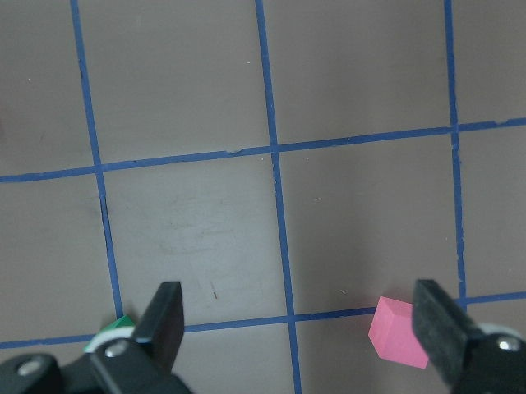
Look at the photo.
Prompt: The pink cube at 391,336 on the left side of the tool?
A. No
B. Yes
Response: A.

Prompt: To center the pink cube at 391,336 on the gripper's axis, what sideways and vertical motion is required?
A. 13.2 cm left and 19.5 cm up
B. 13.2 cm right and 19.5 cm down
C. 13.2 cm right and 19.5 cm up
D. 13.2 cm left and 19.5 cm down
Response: B.

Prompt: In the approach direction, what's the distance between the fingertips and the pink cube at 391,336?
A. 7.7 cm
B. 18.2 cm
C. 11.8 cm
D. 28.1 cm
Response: D.

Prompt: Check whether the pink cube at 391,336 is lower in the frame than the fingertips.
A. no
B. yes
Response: B.

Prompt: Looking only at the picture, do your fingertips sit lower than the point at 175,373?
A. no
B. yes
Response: A.

